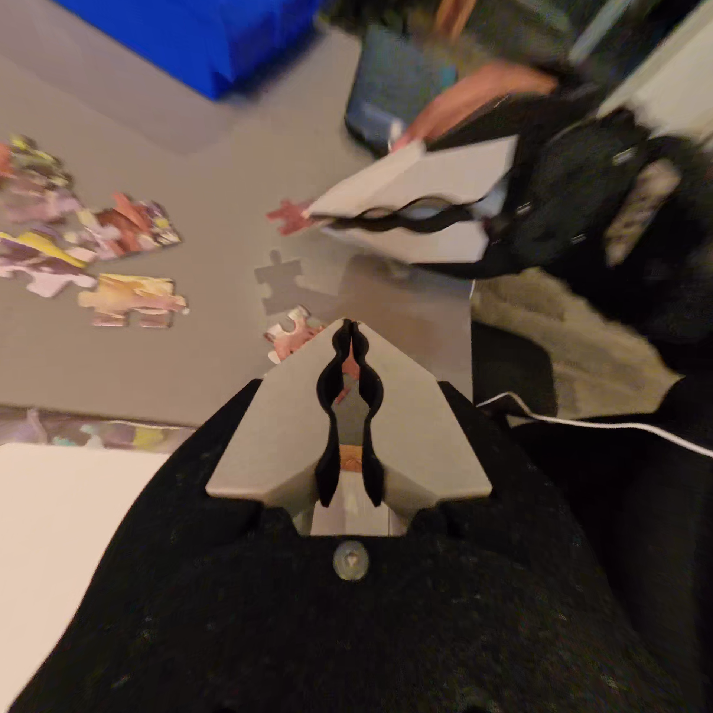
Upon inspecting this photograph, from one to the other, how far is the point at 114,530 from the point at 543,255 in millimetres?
262

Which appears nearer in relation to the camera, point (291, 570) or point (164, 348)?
point (291, 570)

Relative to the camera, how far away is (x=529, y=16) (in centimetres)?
260.4

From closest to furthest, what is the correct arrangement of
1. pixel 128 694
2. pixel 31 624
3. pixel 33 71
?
pixel 128 694 → pixel 31 624 → pixel 33 71

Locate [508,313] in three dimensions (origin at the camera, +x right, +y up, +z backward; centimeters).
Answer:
(68.2, 19.4, -134.1)

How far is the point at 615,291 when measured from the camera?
5.40 inches

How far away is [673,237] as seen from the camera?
0.11 metres

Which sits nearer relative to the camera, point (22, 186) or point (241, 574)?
point (241, 574)

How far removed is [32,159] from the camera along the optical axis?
17.0cm

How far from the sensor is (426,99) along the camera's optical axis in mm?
301

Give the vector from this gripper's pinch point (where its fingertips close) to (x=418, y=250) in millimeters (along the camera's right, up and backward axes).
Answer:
(37, 49, -24)

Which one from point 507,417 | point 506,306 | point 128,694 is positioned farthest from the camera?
point 506,306

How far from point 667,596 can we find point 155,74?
17.71 inches

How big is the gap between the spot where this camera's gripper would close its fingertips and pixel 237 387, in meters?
0.08

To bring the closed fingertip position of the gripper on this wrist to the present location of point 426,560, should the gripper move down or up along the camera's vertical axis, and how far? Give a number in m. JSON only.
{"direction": "down", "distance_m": 0.049}

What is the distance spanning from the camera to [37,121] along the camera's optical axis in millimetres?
179

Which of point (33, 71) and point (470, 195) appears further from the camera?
point (33, 71)

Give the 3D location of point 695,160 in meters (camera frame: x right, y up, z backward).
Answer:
(0.141, 0.081, -0.124)

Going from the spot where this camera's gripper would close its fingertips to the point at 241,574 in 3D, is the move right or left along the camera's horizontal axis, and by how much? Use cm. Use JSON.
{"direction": "left", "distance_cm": 1.9}

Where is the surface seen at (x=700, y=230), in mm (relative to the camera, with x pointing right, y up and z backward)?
(113, 42, -98)

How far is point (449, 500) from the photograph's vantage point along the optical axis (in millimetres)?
64

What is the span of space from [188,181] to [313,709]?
0.834ft

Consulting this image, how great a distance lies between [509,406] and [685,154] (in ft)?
0.76

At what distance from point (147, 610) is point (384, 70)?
0.41 meters

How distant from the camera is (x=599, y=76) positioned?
2623mm

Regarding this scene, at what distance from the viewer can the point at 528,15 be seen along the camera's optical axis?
8.575 ft

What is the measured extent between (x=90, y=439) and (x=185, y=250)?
0.12 metres
